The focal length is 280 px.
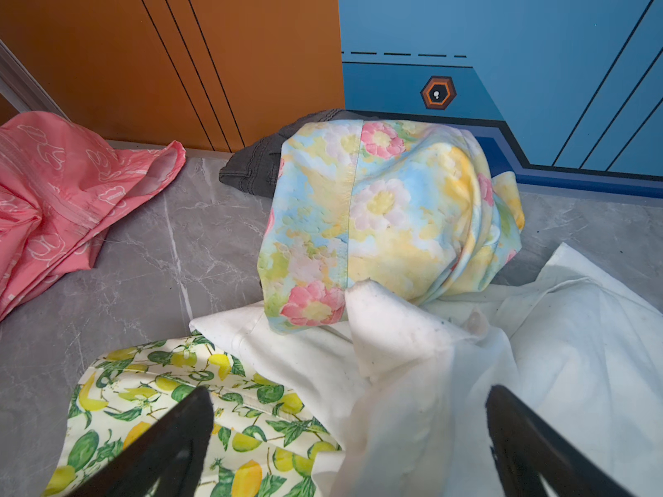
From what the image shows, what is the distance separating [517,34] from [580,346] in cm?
31.9

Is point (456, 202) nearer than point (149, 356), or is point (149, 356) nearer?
point (456, 202)

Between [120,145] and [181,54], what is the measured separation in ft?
0.867

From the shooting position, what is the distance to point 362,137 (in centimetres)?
27.5

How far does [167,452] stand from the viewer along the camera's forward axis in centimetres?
7.7

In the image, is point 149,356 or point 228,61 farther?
point 228,61

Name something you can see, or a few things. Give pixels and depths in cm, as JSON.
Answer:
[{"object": "plain white cloth", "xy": [563, 365], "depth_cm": 16.4}]

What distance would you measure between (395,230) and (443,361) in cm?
11.4

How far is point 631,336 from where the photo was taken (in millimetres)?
231

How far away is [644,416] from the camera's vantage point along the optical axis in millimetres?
197

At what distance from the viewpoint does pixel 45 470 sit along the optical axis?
282 millimetres

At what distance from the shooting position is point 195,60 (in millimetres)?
436

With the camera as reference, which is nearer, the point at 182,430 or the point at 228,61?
the point at 182,430

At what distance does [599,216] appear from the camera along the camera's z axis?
355 mm

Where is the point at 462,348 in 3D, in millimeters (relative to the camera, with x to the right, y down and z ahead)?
(55, 39, 114)

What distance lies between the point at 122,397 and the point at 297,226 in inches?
7.34

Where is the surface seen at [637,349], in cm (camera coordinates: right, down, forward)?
(26.5, 8.2, 22.4)

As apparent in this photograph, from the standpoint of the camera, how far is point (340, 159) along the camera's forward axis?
0.264 metres
